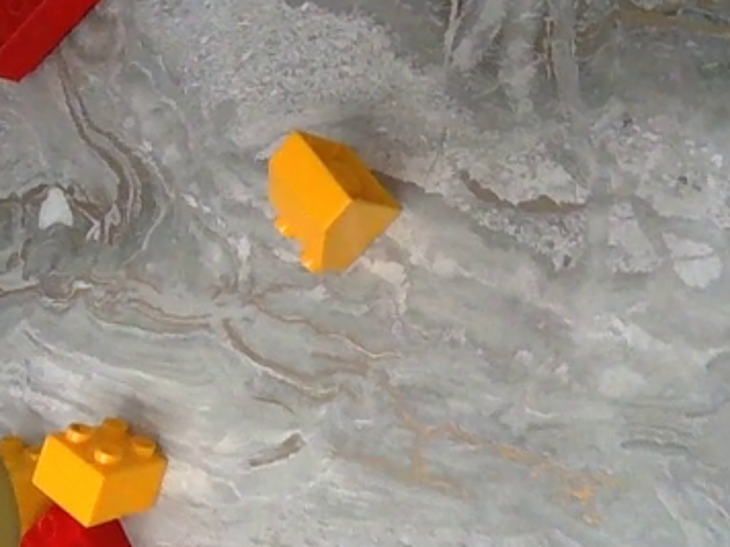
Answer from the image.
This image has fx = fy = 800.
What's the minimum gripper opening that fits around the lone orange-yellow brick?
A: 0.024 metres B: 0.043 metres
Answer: B
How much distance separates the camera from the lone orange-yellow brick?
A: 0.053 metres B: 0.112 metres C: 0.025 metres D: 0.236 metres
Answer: D
